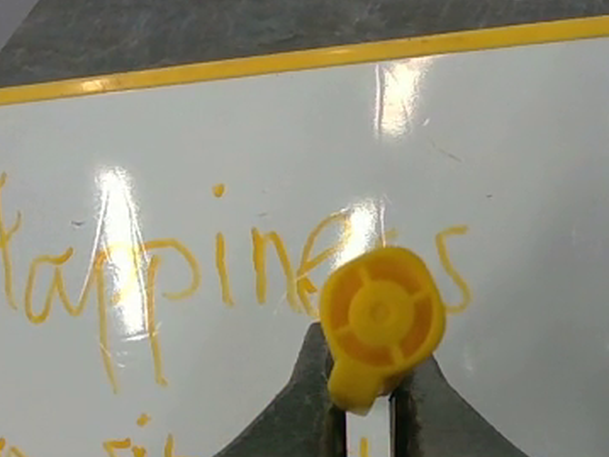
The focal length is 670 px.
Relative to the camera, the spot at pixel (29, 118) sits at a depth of twenty-five centimetres.
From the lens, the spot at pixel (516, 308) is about twenty centimetres away.
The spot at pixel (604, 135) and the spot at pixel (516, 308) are six centimetres apart.
